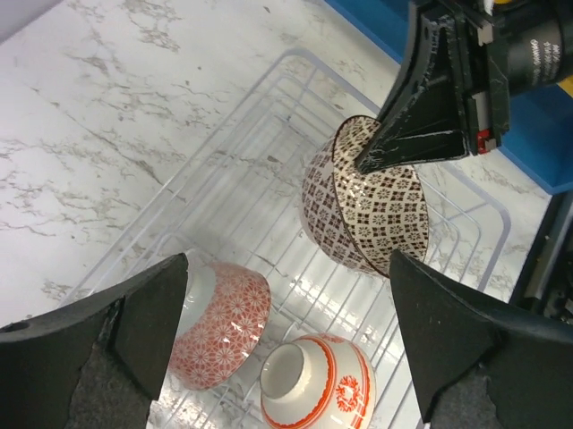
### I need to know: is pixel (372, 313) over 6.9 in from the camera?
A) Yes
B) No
A

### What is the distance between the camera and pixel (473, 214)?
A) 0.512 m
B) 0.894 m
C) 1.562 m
A

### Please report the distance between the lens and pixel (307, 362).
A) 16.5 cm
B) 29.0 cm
B

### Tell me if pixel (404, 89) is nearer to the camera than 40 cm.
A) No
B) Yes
B

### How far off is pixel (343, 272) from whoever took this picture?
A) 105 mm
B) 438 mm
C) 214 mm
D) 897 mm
B

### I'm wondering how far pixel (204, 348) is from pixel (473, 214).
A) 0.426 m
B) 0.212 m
A

